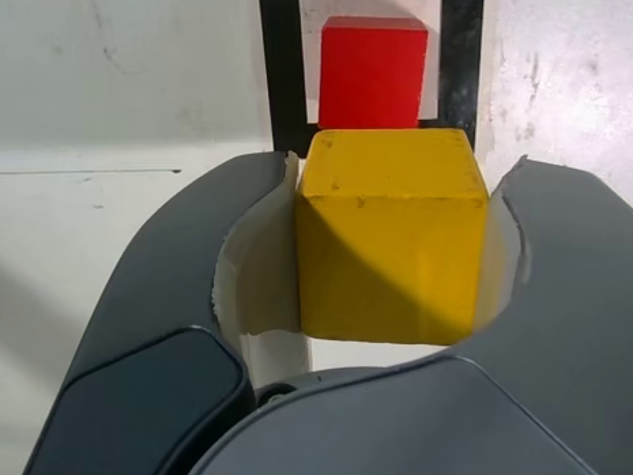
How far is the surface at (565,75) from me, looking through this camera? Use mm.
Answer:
I'd say 236 millimeters.
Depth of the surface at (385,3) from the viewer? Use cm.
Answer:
It's 22.8 centimeters away.
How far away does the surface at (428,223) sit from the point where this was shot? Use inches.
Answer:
I'd say 4.2 inches.
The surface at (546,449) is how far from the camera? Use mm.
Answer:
It's 54 millimeters away.
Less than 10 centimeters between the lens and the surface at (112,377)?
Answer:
Yes.
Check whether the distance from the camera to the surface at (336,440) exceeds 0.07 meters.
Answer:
No.
